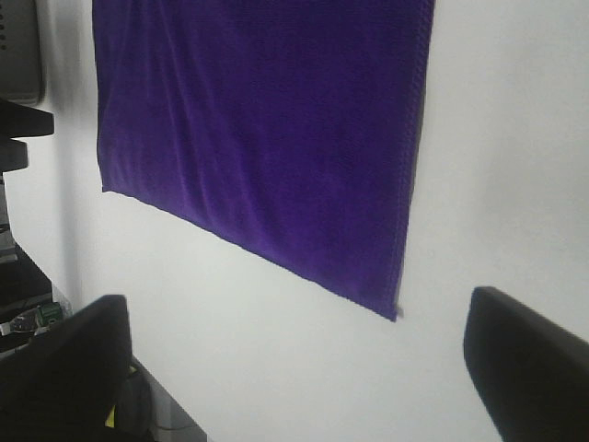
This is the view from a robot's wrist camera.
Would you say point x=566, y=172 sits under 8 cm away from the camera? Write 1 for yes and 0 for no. 0
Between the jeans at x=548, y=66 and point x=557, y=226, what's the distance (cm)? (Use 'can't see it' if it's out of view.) can't see it
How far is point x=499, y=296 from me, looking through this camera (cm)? The camera is 11.0 cm from point x=499, y=296.
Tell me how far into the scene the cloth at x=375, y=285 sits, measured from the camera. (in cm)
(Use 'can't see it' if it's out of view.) Looks like 21.8 cm.
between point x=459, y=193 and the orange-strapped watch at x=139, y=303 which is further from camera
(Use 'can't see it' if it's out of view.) can't see it
